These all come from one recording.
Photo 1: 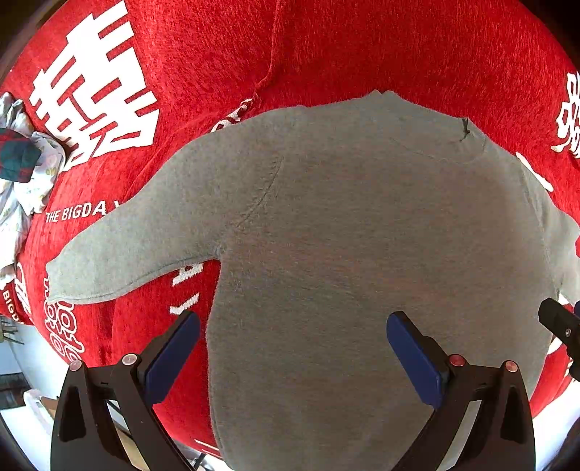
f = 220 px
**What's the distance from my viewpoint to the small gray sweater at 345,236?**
Maybe 15.7cm.

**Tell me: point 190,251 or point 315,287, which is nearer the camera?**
Point 315,287 is nearer.

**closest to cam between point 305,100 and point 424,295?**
Looks like point 424,295.

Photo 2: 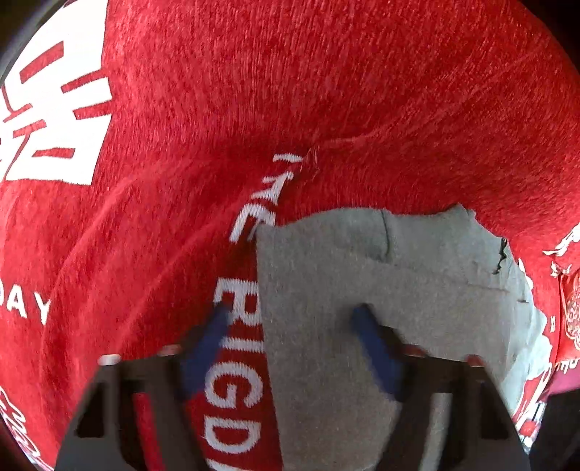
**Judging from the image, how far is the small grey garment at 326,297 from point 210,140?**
Approximately 15.4cm.

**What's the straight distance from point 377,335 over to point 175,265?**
Estimated: 11.7cm.

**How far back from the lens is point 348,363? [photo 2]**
That's 11.0cm.

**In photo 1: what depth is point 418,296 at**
Maybe 13.2cm.

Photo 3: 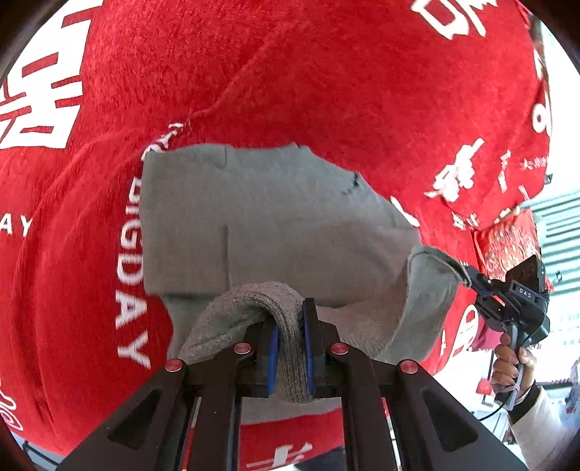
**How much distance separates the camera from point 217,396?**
Around 5.5cm.

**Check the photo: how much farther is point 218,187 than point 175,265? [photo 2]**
2.4cm.

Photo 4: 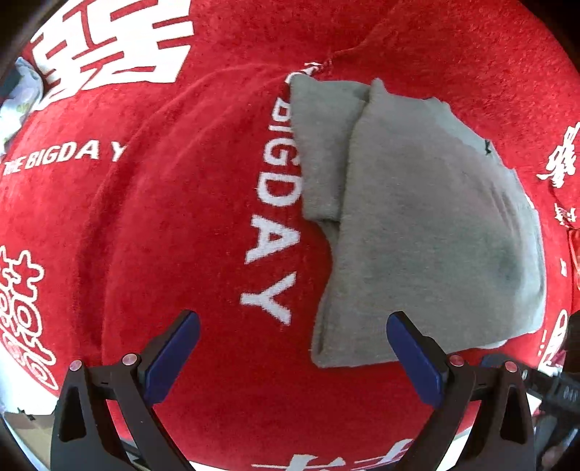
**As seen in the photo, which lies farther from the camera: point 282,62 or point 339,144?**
point 282,62

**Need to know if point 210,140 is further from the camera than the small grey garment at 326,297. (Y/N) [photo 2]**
Y

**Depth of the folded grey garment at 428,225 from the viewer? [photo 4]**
Estimated at 16.0cm.

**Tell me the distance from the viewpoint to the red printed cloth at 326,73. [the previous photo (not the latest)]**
I'd estimate 19.6cm.

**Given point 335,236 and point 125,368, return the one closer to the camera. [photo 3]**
Point 125,368 is in front.

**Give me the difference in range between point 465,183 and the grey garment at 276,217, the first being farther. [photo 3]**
Depth difference is 17.3cm.

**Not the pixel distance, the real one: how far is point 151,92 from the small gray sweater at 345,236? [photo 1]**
roughly 32.4cm

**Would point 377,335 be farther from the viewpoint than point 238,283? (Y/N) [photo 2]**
N

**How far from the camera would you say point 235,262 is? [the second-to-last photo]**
Around 22.1cm.

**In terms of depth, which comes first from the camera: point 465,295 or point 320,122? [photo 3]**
Going with point 320,122.

